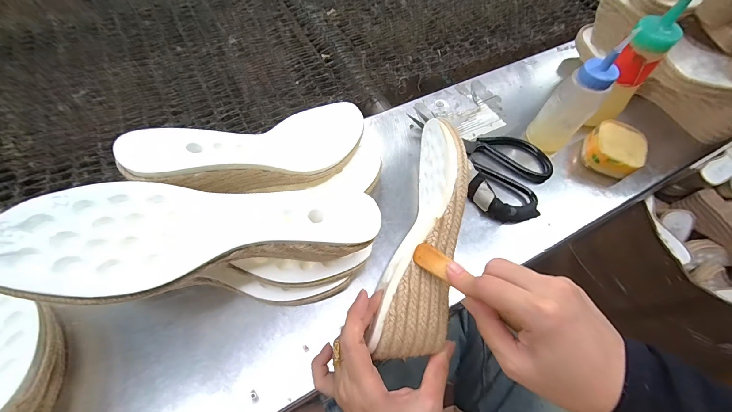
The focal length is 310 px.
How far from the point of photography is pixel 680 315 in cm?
61.6

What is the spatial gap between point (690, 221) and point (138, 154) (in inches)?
35.99

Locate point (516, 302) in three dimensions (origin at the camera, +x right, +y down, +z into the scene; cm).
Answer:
(9.6, 6.2, 19.8)

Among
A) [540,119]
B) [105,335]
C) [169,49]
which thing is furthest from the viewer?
[169,49]

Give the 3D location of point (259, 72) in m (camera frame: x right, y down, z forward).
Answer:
(-0.171, -0.213, 0.496)

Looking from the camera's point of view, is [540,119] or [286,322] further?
[540,119]

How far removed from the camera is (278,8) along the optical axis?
1.868ft

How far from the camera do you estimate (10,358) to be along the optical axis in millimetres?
236

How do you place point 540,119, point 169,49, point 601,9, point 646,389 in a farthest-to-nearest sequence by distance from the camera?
1. point 169,49
2. point 601,9
3. point 540,119
4. point 646,389

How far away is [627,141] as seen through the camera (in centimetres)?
38.0

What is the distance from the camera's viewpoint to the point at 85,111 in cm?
44.5

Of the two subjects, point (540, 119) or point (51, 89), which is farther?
point (51, 89)

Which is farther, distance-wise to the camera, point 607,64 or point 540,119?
point 540,119

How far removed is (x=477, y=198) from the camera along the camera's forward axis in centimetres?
36.0

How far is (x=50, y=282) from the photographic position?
0.569 ft

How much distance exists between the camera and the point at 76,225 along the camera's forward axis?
0.632 ft

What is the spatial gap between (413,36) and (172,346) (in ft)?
1.898

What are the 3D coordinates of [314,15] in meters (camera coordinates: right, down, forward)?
(-0.093, -0.346, 0.565)

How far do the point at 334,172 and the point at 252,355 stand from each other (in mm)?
197

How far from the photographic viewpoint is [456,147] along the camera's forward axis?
0.977ft

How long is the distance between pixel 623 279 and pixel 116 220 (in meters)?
0.861

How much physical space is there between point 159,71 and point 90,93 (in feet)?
0.327

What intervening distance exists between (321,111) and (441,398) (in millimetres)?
307
